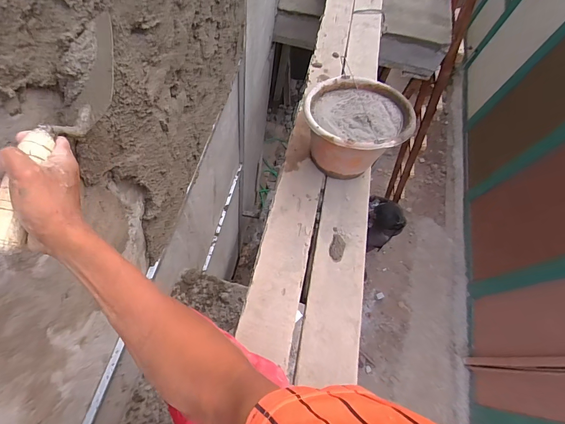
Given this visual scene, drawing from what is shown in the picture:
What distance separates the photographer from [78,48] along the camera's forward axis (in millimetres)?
353

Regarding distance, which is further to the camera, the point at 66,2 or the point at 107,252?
the point at 66,2

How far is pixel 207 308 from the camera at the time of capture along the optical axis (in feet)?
4.022

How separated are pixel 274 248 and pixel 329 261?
0.427 feet

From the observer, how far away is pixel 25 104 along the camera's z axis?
330mm

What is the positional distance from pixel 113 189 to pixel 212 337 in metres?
0.402

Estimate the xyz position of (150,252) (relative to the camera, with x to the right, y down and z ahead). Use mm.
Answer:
(-364, 111, 831)

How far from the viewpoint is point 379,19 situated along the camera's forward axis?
138.1 centimetres

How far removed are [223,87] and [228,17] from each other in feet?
0.731

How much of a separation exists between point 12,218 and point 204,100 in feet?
2.475

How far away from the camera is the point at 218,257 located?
2.190 metres

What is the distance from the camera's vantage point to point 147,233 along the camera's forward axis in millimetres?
779

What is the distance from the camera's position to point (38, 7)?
0.308 metres

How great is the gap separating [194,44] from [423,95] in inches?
92.41

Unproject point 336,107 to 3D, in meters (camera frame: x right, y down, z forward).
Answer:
(0.129, -0.258, 0.802)

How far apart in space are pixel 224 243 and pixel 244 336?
1.687 meters

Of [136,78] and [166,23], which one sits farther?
[166,23]

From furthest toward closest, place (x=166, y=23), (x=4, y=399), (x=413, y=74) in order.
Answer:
(x=413, y=74), (x=166, y=23), (x=4, y=399)

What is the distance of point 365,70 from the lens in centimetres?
118.0

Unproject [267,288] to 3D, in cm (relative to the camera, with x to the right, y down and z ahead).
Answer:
(-3.6, 16.7, 69.3)

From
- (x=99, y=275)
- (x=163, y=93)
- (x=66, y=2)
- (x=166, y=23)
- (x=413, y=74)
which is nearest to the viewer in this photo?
(x=99, y=275)

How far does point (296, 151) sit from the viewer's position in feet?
2.998
